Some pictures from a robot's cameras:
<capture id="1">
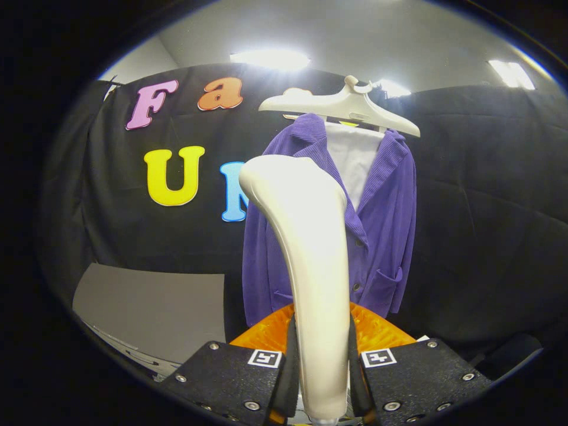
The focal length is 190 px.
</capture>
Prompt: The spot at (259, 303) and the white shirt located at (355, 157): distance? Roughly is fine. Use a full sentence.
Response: The distance of the spot at (259, 303) from the white shirt located at (355, 157) is about 420 millimeters.

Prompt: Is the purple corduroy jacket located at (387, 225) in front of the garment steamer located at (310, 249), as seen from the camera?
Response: no

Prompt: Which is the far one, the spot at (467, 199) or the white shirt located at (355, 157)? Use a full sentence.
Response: In terms of distance to the camera, between the spot at (467, 199) and the white shirt located at (355, 157) the larger belongs to the spot at (467, 199).

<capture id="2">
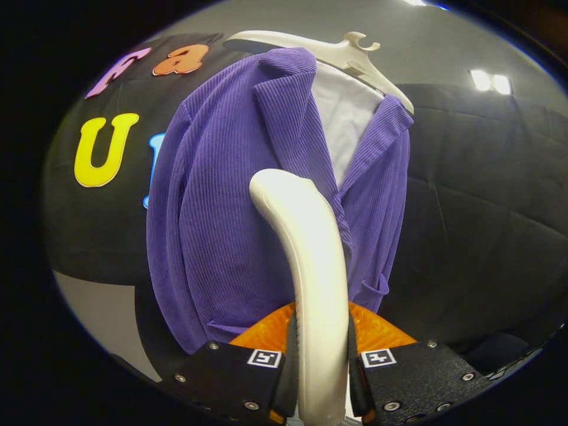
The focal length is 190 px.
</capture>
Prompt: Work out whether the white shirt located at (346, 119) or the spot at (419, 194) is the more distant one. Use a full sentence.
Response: Of the pair the white shirt located at (346, 119) and the spot at (419, 194), the one farther out is the spot at (419, 194).

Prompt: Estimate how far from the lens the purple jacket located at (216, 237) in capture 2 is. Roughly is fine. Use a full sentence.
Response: The camera sees the purple jacket located at (216, 237) in capture 2 at a depth of 181 millimeters.

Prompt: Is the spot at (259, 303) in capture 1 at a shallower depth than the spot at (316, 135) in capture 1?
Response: no

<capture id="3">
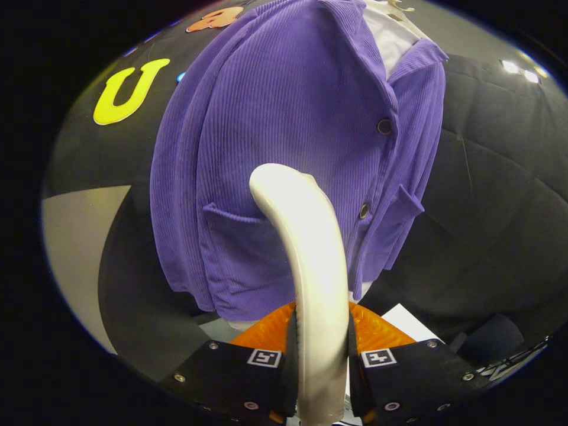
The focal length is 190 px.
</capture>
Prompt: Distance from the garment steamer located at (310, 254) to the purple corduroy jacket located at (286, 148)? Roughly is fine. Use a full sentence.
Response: The distance separating the purple corduroy jacket located at (286, 148) and the garment steamer located at (310, 254) is roughly 123 millimeters.

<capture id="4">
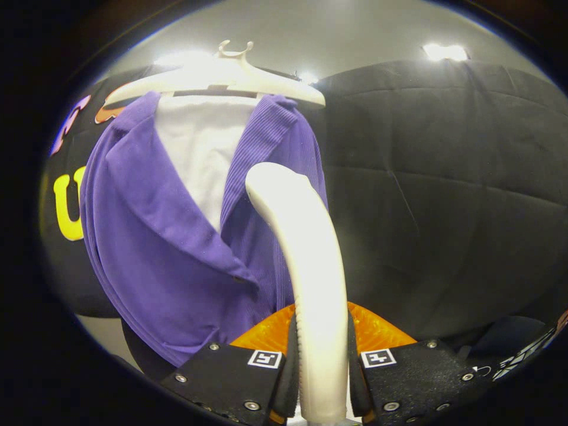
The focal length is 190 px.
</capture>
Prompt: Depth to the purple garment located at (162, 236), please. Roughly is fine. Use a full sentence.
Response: From the lens, the purple garment located at (162, 236) is about 175 millimeters away.

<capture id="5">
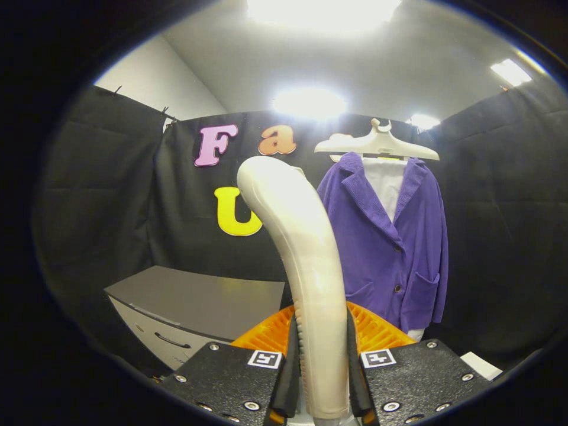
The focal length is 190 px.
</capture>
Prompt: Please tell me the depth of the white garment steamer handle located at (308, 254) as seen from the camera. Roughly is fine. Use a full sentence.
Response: In camera coordinates, the white garment steamer handle located at (308, 254) has a depth of 108 millimeters.

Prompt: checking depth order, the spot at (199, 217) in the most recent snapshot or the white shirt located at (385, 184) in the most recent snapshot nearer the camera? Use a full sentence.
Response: Looking at the spot at (199, 217) in the most recent snapshot and the white shirt located at (385, 184) in the most recent snapshot, what sits nearer the lens is the white shirt located at (385, 184) in the most recent snapshot.

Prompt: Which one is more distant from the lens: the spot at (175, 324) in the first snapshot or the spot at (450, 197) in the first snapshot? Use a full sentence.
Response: Of the pair the spot at (175, 324) in the first snapshot and the spot at (450, 197) in the first snapshot, the one farther out is the spot at (450, 197) in the first snapshot.

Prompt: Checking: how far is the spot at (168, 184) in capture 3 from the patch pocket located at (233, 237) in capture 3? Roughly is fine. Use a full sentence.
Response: The spot at (168, 184) in capture 3 and the patch pocket located at (233, 237) in capture 3 sit about 95 millimeters from each other.

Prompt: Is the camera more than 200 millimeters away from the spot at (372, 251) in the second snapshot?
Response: yes

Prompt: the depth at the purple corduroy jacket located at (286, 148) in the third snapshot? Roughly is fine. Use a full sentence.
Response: The estimated depth of the purple corduroy jacket located at (286, 148) in the third snapshot from the camera is 181 millimeters.

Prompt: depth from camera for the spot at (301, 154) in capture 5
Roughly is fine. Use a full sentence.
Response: From the lens, the spot at (301, 154) in capture 5 is about 1023 millimeters away.

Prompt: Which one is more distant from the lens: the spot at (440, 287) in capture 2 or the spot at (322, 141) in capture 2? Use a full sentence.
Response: Of the spot at (440, 287) in capture 2 and the spot at (322, 141) in capture 2, the more distant from the viewpoint is the spot at (440, 287) in capture 2.

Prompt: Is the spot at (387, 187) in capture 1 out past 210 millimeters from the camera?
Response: yes

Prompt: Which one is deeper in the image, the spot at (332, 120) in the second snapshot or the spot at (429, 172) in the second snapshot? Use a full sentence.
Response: For the spot at (429, 172) in the second snapshot versus the spot at (332, 120) in the second snapshot, the deeper object is the spot at (429, 172) in the second snapshot.

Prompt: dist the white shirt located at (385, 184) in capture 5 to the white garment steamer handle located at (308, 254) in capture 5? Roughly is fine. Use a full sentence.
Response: In the real scene, the white shirt located at (385, 184) in capture 5 and the white garment steamer handle located at (308, 254) in capture 5 are separated by 389 millimeters, point to point.

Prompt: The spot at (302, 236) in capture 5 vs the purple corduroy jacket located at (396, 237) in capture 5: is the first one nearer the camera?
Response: yes

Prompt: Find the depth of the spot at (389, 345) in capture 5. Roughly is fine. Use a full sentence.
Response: The depth at the spot at (389, 345) in capture 5 is 63 millimeters.

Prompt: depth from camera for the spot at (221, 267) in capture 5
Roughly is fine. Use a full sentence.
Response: Measured from the camera, the spot at (221, 267) in capture 5 is 987 millimeters away.

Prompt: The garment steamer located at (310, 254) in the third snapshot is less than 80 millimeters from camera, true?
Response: no

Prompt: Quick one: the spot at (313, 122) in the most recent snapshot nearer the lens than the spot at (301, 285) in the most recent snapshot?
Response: no

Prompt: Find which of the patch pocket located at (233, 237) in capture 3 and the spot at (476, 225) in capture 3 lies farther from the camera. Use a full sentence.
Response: Of the two, the patch pocket located at (233, 237) in capture 3 and the spot at (476, 225) in capture 3, the farther is the spot at (476, 225) in capture 3.

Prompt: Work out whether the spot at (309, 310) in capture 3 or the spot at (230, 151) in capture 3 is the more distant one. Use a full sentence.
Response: Between the spot at (309, 310) in capture 3 and the spot at (230, 151) in capture 3, the greater distance from the camera belongs to the spot at (230, 151) in capture 3.

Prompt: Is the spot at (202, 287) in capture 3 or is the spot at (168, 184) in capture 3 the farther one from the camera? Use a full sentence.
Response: Between the spot at (202, 287) in capture 3 and the spot at (168, 184) in capture 3, the object deeper in the scene is the spot at (202, 287) in capture 3.

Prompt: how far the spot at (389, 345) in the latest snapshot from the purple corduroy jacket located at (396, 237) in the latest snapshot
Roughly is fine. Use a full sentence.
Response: Measured point to point, the spot at (389, 345) in the latest snapshot and the purple corduroy jacket located at (396, 237) in the latest snapshot are 349 millimeters apart.

